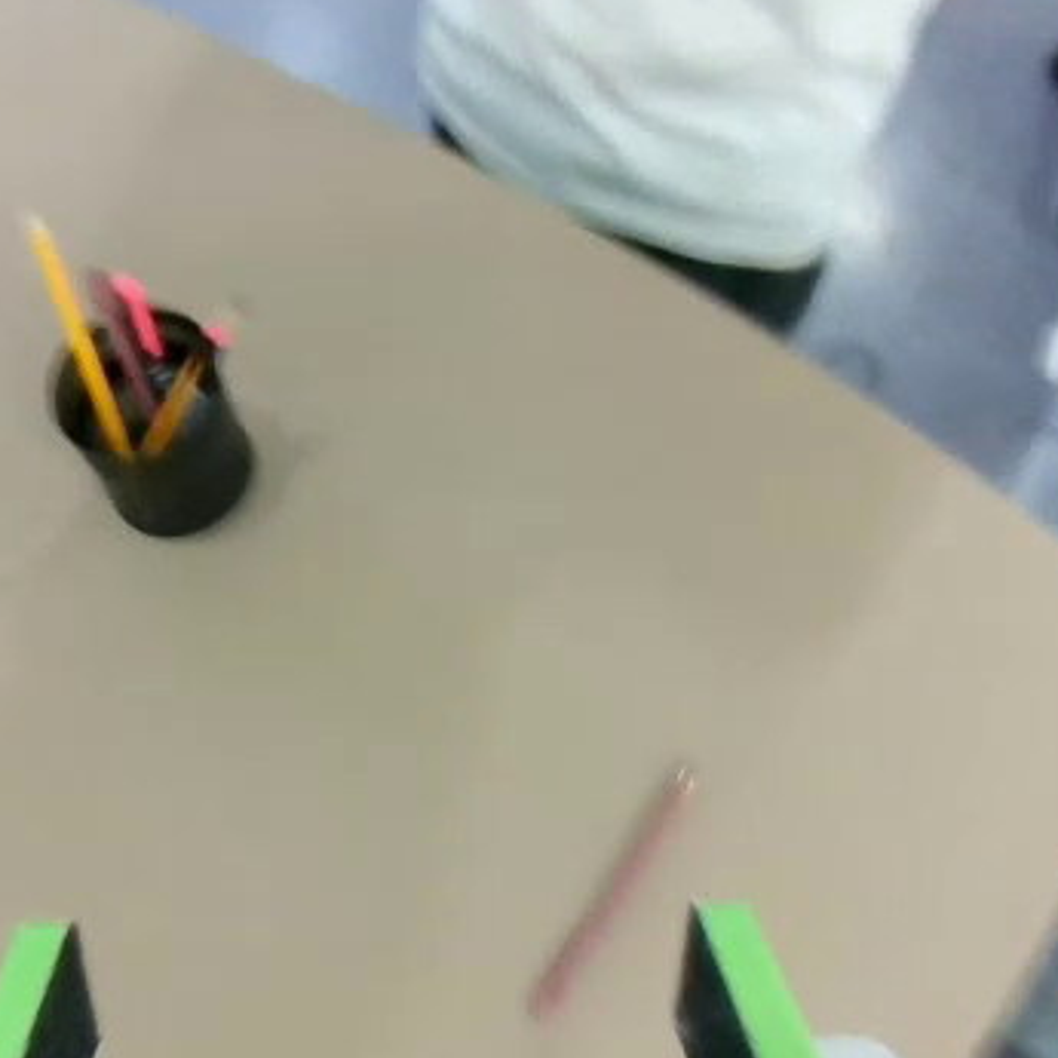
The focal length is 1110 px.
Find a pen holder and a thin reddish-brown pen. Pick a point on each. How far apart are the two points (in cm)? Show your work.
Pen holder: pixel (173, 492), depth ≈ 53.7 cm
Thin reddish-brown pen: pixel (657, 820), depth ≈ 51.4 cm
Gap across the image ≈ 28.2 cm
Depth gap = 53.7 − 51.4 = 2.3 cm
Distance = √(gap across the image² + depth gap²) = √(28.2² + 2.3²) = 28.3 cm
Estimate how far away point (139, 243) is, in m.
0.65
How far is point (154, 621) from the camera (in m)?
0.57
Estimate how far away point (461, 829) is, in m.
0.53
